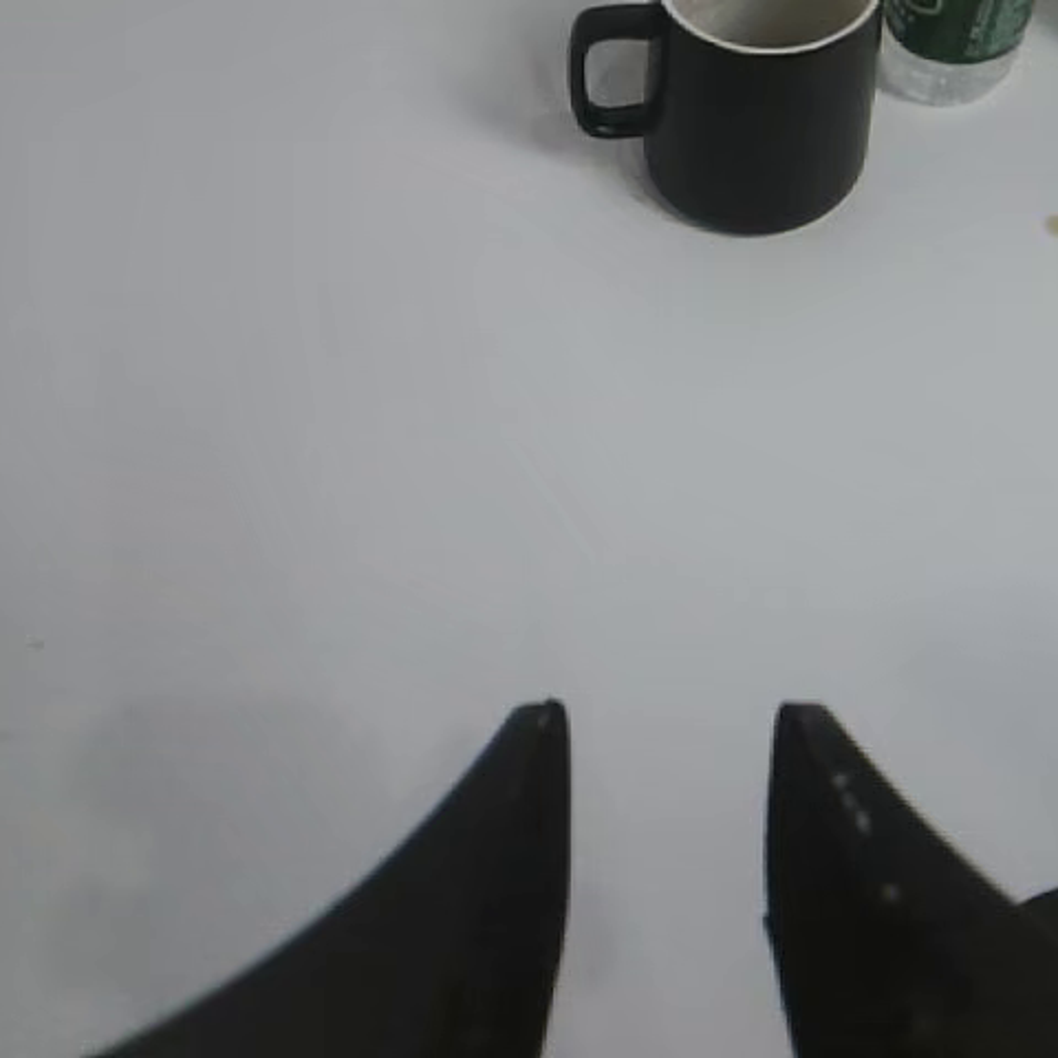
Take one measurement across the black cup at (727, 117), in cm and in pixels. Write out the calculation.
Physical span ≈ 11.1 cm
Edge pixels: (576, 117), (869, 117)
Apparent span = 869 - 576 = 293 px
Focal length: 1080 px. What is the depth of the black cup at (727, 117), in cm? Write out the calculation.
Distance = focal length × physical span / apparent span = 1080 × 11.1 / 293 = 40.9 cm
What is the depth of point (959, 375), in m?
0.394
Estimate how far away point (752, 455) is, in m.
0.380
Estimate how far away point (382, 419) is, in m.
0.390
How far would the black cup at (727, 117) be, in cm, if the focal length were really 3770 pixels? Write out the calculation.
Distance = focal length × physical span / apparent span = 3770 × 11.1 / 293 = 142.8 cm
